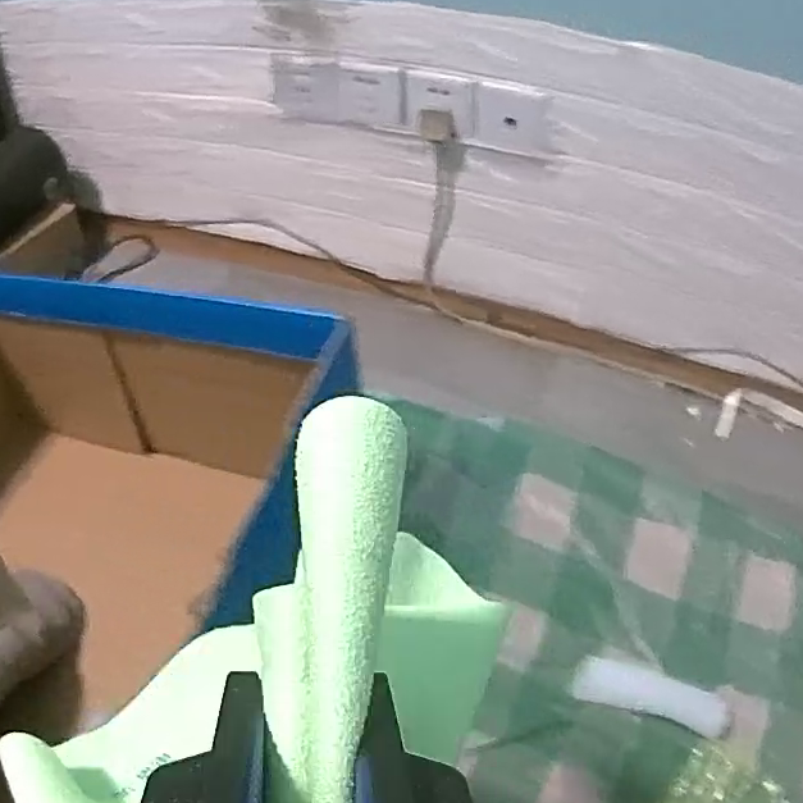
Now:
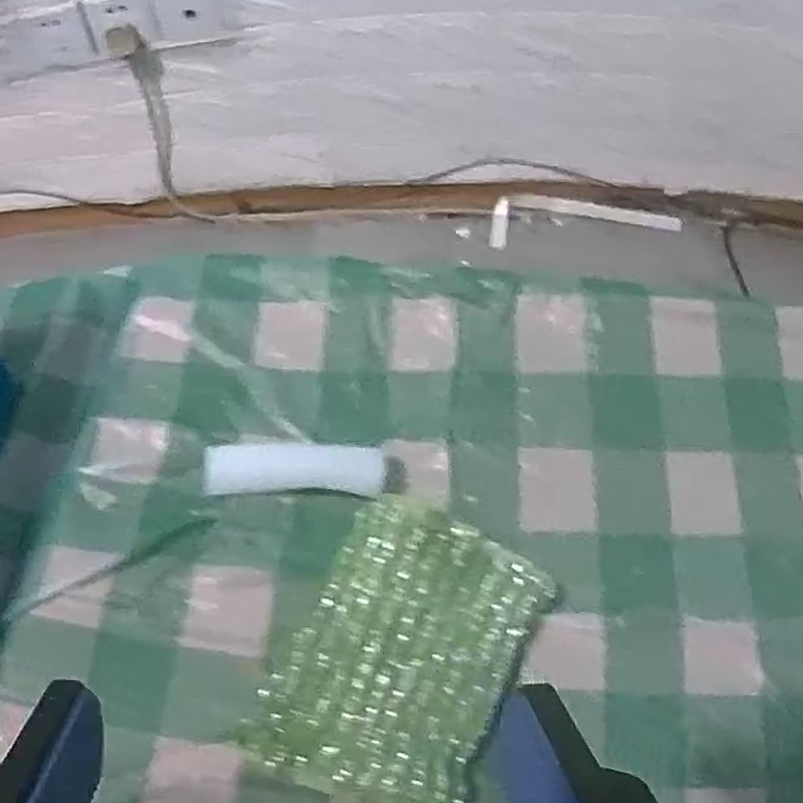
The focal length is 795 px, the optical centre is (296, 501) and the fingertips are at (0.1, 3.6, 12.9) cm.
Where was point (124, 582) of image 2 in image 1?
[489, 762]
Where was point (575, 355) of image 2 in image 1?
out of view
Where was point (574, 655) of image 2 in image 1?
out of view
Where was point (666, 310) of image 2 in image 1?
out of view
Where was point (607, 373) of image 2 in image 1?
out of view
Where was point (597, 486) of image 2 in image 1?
out of view
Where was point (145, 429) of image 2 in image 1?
[525, 614]
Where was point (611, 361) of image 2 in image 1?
out of view
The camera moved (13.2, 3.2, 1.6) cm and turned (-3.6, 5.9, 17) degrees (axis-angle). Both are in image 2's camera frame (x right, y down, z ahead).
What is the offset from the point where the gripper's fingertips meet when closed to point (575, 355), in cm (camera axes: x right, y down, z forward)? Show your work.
Match in image 1: out of view, so can't triangulate
Depth ≈ 31.4 cm
Right of the camera ≈ 11.7 cm
Down from the camera ≈ -6.1 cm
Offset = (right, down, depth) − fingertips = (11.7, -6.1, 31.4) − (0.1, 3.6, 12.9) = (11.6, -9.7, 18.5) cm
Would closing now pinch that exact spot? no
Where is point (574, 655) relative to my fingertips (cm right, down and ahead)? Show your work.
Match in image 1: out of view, so can't triangulate
Depth ≈ 26.4 cm
Right of the camera ≈ 9.8 cm
Down from the camera ≈ 5.4 cm
Offset = (right, down, depth) − fingertips = (9.8, 5.4, 26.4) − (0.1, 3.6, 12.9) = (9.7, 1.8, 13.5) cm
Would closing now pinch that exact spot? no
